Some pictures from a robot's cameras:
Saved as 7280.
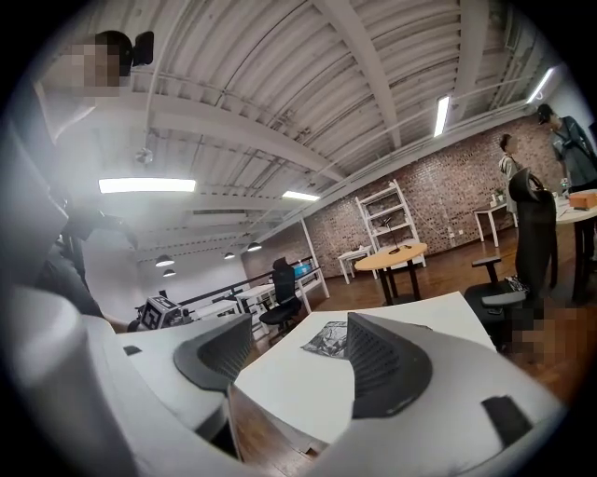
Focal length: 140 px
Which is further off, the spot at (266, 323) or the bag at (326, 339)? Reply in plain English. I think the spot at (266, 323).
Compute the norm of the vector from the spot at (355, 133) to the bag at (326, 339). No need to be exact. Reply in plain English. It's about 327 cm.
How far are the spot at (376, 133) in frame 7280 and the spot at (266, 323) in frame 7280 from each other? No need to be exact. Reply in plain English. Approximately 409 cm.
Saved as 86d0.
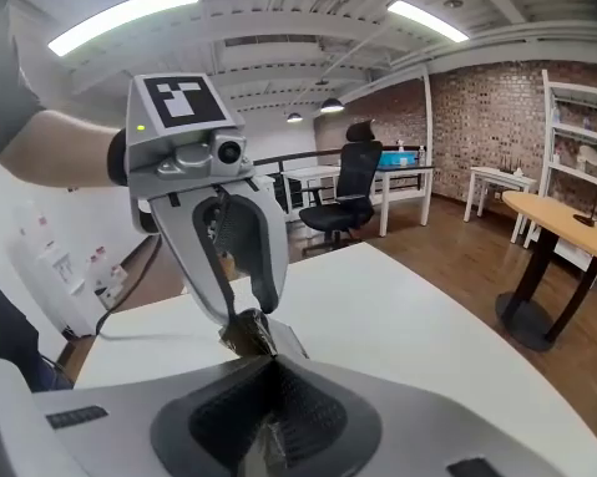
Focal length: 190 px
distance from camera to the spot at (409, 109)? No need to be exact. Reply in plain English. The depth is 346 cm.
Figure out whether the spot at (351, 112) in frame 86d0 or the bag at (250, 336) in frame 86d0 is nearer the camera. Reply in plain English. Looks like the bag at (250, 336) in frame 86d0.
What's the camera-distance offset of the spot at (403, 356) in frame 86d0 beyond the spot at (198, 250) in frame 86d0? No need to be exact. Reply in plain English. Roughly 8 cm farther from the camera.
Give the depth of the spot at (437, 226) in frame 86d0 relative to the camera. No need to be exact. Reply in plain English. About 234 cm.
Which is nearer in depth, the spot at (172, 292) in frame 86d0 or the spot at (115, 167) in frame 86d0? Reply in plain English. It looks like the spot at (115, 167) in frame 86d0 is nearer.
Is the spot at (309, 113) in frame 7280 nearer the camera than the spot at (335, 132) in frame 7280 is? yep
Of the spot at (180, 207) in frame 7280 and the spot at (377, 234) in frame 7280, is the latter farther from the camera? yep
